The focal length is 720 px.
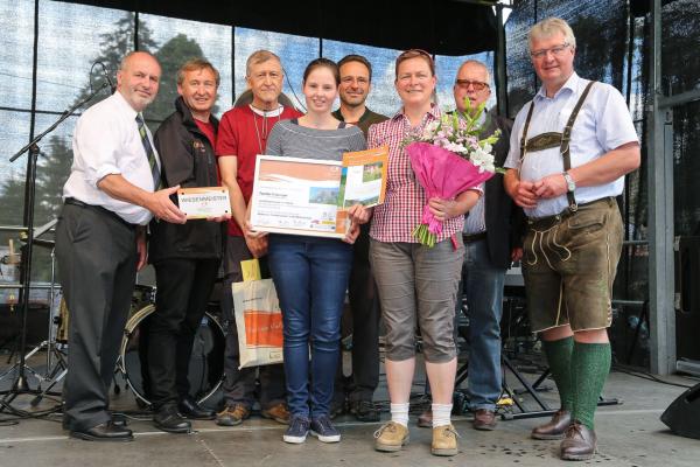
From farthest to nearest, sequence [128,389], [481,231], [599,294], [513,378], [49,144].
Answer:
[49,144]
[513,378]
[128,389]
[481,231]
[599,294]

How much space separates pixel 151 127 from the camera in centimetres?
685

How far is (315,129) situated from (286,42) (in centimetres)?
398

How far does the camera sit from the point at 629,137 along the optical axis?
3.02 meters

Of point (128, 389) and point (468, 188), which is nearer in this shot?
point (468, 188)

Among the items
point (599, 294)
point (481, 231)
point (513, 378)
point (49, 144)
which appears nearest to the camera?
point (599, 294)

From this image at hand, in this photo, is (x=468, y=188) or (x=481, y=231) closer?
(x=468, y=188)

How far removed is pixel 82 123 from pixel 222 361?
1.65 meters

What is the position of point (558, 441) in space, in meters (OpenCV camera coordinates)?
(0.95, 0.95, 3.30)

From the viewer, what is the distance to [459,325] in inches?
160

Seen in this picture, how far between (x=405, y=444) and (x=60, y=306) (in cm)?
268

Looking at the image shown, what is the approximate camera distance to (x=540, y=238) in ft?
10.6

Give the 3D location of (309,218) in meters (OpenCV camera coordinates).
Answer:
(-0.18, -0.07, 3.22)

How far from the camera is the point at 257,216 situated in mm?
3232

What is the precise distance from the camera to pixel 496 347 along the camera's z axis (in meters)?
3.74

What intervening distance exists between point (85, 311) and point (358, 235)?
1303mm

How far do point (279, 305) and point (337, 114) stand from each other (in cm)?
115

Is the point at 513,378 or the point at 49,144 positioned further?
the point at 49,144

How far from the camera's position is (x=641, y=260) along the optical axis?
6.04 m

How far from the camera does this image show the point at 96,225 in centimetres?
322

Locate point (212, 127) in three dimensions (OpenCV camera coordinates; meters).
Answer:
(-0.73, -0.56, 3.86)

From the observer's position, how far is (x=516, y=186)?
3.29m

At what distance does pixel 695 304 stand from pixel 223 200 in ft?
12.2
